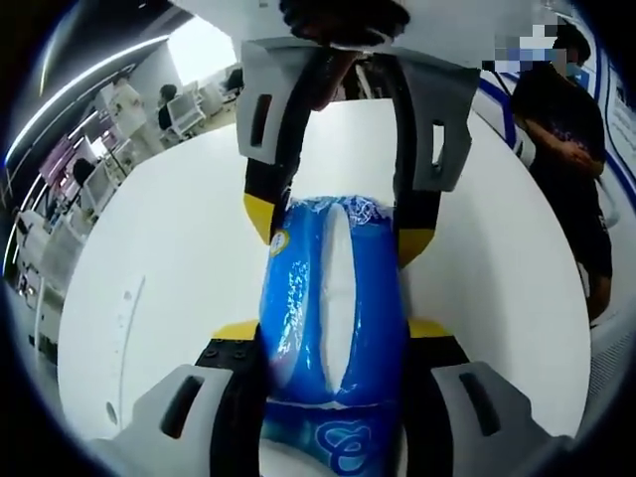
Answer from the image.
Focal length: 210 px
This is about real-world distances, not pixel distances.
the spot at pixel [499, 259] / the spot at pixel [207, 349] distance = 23 centimeters
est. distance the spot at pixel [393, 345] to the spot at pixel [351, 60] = 13 centimeters
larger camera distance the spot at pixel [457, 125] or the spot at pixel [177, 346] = the spot at pixel [177, 346]
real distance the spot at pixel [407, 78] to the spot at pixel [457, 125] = 3 centimeters
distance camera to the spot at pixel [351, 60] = 7 centimeters
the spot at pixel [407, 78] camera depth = 6 centimeters
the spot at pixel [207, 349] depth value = 7 centimeters
